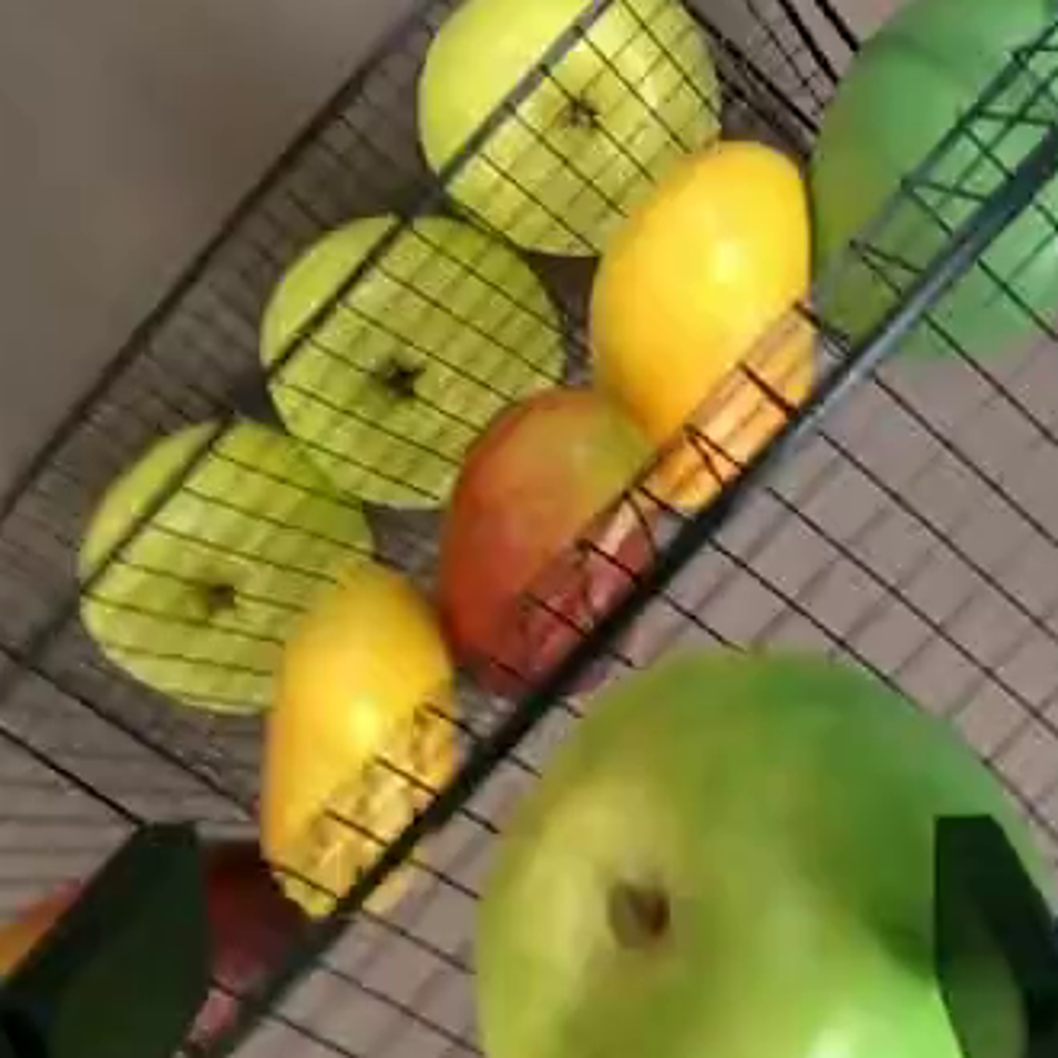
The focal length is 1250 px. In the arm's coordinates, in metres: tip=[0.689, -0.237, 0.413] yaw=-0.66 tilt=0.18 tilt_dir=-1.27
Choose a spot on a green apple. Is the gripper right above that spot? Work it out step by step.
Green apple: pixel (722, 928)
Spot straight below the gripper: (540, 595)
Gap right in the image ≈ 0.016 m
Gap up in the image ≈ -0.009 m
Image right, in the arm's axes = (cos(yaw), sin(yaw)) = (cos(-0.66), sin(-0.66)) = (0.790, -0.613)
Image up, in the arm's axes = (-sin(yaw), cos(yaw)) = (0.613, 0.790)
Move = gap right × image right + gap up × image up = 0.016 × (0.790, -0.613) + (-0.009) × (0.613, 0.790) = (0.007, -0.017) m
Goal = tip + move = (0.689, -0.237) + (0.007, -0.017) = (0.696, -0.254) m
Length of the move = √(0.007² + (-0.017)²) = 0.018 m
Lined up (within 0.02 m)? 0.018 < 0.02, so yes
